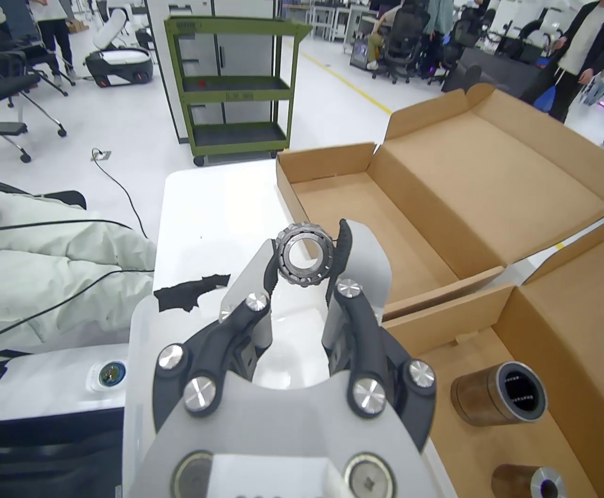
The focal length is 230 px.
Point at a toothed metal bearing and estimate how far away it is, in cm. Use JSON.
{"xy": [305, 277], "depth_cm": 12.5}
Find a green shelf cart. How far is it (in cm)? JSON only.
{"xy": [219, 90], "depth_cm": 120.9}
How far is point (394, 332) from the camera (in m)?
0.22
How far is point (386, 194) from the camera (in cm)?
44.7
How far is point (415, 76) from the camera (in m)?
3.43
